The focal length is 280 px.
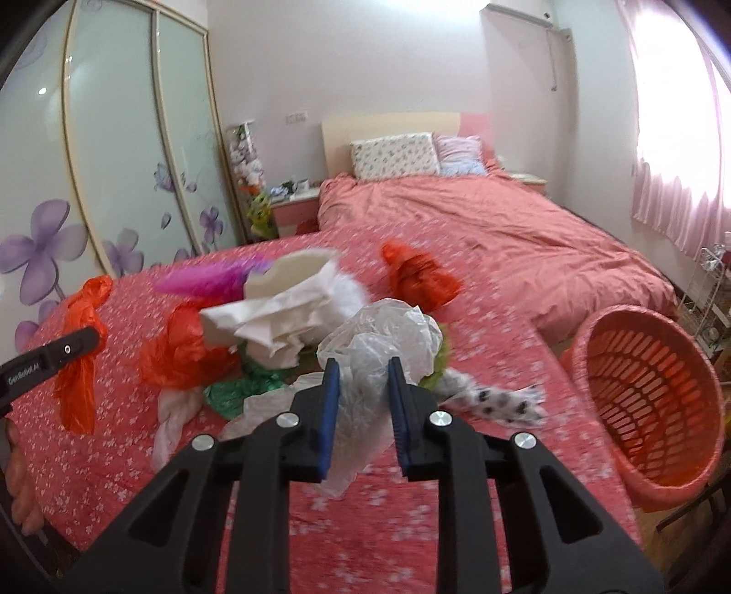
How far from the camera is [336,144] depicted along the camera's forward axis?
206.6 centimetres

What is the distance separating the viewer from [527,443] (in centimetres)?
6.1

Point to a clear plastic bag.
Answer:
[384,333]

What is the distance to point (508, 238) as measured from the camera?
104.5 centimetres

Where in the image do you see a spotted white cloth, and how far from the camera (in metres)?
(498,402), 0.190 metres

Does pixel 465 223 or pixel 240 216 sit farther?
pixel 240 216

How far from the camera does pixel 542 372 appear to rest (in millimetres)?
214

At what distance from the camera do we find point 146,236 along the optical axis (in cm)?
113.2

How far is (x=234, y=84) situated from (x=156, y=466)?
270.8 centimetres

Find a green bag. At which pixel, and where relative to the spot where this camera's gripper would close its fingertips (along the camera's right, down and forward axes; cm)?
(247, 389), offset (-10.2, 4.1, 9.0)

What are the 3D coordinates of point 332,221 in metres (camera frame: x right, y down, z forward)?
(-0.169, -0.414, 1.469)

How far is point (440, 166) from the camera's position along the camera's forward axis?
2.047 meters

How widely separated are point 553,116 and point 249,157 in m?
3.034

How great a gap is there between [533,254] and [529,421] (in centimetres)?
92.2

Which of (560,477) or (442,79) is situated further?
(442,79)

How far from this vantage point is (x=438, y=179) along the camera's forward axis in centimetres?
193.6

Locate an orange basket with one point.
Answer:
[649,389]

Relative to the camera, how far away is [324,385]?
97 mm

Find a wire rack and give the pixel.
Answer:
(704,292)

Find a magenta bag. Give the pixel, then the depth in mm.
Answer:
[206,276], 261 mm

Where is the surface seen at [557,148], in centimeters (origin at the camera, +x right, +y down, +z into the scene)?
(209.9, -163.6, 218.3)

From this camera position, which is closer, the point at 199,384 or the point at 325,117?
the point at 199,384

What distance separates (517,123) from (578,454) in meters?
2.991
